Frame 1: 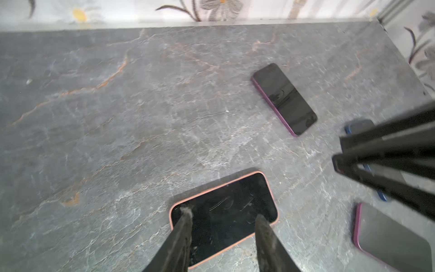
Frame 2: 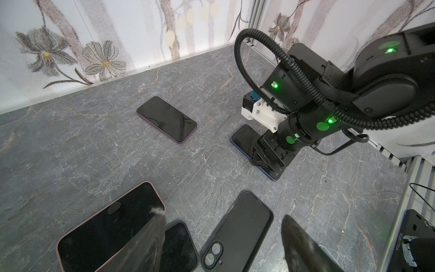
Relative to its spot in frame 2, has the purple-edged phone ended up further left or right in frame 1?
right
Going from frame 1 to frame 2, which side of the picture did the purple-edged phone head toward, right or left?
left
